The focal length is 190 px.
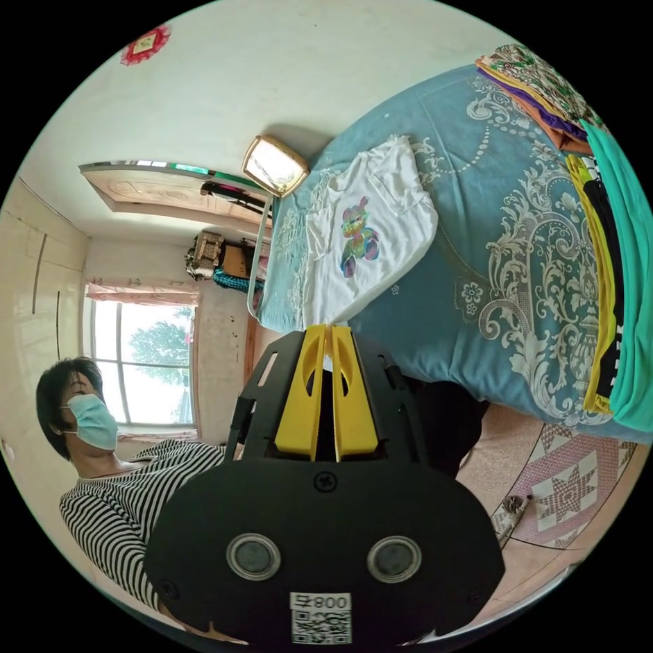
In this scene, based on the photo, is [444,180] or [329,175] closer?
[444,180]

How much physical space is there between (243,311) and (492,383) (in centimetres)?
373.5

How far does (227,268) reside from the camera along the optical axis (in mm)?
2542

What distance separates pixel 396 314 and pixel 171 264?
3.65 metres

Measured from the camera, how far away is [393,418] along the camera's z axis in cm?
6.6

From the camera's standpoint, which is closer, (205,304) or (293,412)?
(293,412)

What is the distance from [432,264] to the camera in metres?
0.38

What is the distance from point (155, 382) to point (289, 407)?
4529mm

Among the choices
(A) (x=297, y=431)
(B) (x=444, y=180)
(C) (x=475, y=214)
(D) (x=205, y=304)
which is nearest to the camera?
(A) (x=297, y=431)

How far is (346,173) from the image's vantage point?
0.67m

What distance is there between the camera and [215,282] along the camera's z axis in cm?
304.3

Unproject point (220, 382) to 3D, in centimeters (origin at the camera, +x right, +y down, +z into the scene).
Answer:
(-208.9, 107.8, 338.1)

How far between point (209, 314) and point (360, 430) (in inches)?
146.16

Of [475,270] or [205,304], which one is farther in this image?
[205,304]

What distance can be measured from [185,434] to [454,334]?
468.9 centimetres

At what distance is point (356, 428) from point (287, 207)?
55.63 inches

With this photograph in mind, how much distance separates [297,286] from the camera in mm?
923

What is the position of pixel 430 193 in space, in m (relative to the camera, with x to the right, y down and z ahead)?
(0.264, -0.337, 0.385)

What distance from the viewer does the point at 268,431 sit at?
60 mm

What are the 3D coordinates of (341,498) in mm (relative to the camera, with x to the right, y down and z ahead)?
(4, 46, 40)

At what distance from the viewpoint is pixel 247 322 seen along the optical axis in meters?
3.54

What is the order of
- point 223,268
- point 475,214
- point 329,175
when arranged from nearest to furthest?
point 475,214
point 329,175
point 223,268

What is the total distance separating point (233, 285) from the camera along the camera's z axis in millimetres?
2926
